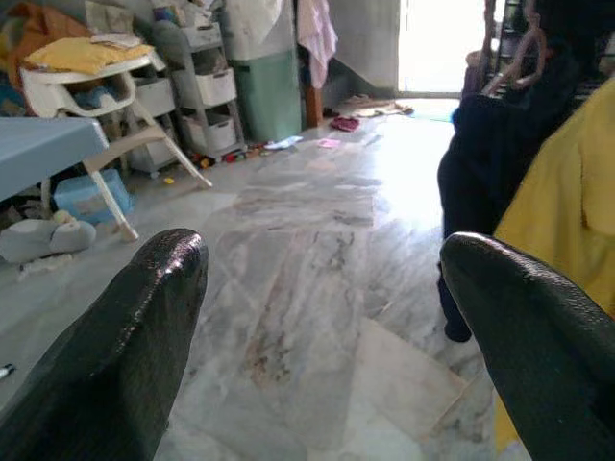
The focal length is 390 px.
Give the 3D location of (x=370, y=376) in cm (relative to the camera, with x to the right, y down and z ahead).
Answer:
(15.2, 36.8, 98.8)

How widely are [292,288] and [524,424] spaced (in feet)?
4.062

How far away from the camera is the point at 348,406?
3.036ft

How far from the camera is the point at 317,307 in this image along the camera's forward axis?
1.210 m

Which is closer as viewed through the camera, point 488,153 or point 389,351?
point 488,153

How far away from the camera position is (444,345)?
104.6cm

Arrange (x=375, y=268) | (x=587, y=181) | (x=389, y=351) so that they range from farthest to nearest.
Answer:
1. (x=375, y=268)
2. (x=389, y=351)
3. (x=587, y=181)

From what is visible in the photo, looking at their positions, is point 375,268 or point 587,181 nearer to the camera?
point 587,181

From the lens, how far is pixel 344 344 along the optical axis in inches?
42.48

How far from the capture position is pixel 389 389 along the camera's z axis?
95.3 cm

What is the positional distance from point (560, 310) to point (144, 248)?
8.3 cm

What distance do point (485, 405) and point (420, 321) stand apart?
0.279 metres

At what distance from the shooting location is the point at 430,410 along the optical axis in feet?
2.951

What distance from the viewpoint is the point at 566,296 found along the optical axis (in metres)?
0.067

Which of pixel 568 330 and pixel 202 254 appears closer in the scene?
pixel 568 330

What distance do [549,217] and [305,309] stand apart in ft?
2.799

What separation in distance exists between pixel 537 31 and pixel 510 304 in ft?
1.892

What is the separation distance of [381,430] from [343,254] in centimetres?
65.8

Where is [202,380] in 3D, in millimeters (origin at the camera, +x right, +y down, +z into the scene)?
(-283, 397, 1032)

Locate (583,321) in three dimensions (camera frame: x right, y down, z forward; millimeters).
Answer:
(44, 15, 62)

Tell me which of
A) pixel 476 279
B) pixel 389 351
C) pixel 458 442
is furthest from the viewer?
pixel 389 351

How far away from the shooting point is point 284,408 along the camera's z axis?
3.080 ft

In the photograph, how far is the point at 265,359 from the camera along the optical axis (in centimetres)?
106.5
